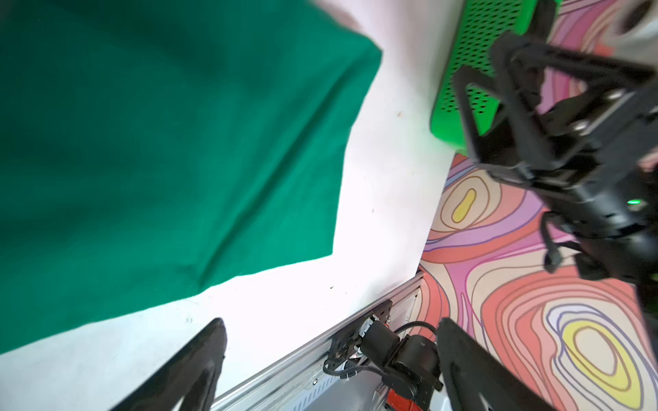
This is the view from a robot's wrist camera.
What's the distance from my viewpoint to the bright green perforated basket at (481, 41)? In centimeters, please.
33.6 centimeters
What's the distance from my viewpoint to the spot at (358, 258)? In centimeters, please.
36.5 centimeters
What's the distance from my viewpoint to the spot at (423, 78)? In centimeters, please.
34.6 centimeters
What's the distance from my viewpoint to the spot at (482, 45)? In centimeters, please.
33.6 centimeters
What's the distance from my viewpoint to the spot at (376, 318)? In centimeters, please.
45.3 centimeters
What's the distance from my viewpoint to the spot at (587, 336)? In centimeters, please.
47.0 centimeters
